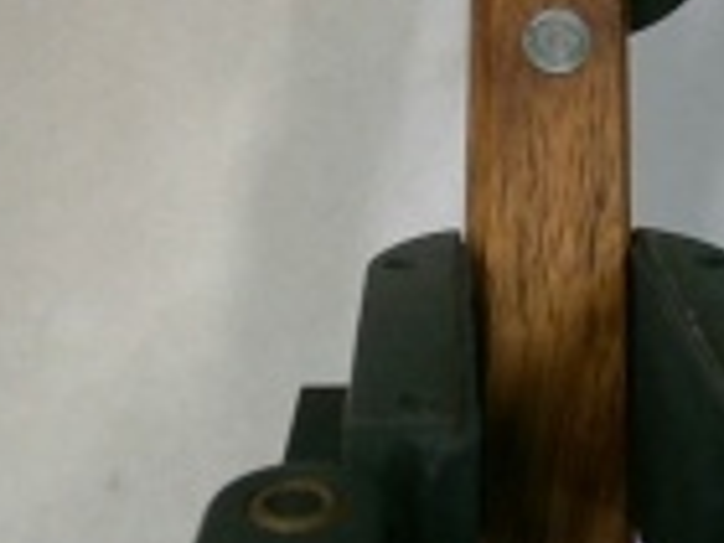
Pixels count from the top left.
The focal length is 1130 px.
With the handle seen at x=550, y=147 set to zero depth, point x=338, y=7 sits at 76 mm.
Weighing point x=607, y=69 against point x=168, y=431 for camera distance, the nearer is point x=607, y=69.
The z-distance from the camera to point x=168, y=85 is 163 mm.
In camera coordinates, point x=338, y=74 has a depth of 160 mm.
Point x=126, y=343 is at a depth of 162 mm.
